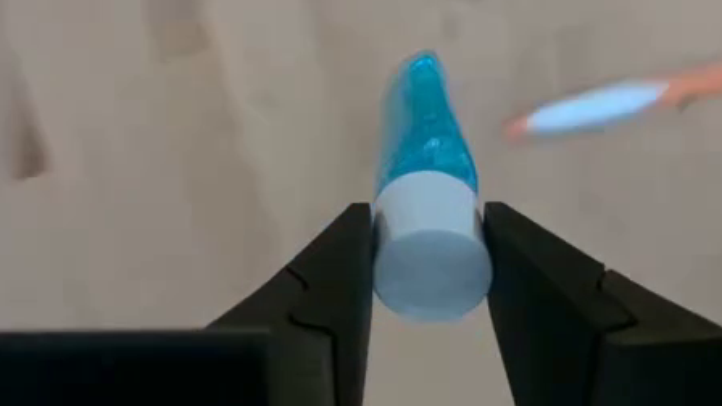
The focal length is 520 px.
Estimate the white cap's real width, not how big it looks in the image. 1.8 centimetres.
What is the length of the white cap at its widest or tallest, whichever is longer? 2.8 centimetres.
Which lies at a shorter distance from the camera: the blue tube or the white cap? The white cap.
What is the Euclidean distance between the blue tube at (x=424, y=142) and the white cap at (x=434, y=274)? 3.5 centimetres.
